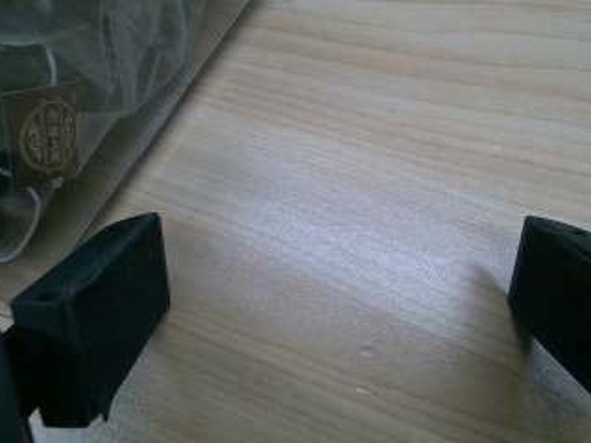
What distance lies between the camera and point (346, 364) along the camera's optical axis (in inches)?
4.15

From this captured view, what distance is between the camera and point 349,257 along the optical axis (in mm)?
118

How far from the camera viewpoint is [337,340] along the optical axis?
0.108m

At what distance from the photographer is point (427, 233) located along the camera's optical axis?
120mm

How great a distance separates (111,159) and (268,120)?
0.181 feet

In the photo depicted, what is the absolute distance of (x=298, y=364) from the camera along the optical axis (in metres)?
0.106

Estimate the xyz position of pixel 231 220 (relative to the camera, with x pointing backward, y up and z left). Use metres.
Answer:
(-0.126, 0.000, 0.020)

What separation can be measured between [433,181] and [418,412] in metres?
0.067

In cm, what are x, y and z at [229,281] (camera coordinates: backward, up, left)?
(-11.7, -1.7, 1.9)

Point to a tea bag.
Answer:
(43, 130)

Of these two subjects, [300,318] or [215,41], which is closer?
[300,318]

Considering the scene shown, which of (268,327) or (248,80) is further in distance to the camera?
(248,80)

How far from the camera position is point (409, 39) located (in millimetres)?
153

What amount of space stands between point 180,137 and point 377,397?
4.08 inches

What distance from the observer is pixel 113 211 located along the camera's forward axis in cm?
13.0

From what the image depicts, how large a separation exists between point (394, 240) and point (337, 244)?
0.056ft

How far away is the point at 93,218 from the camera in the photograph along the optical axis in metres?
0.130
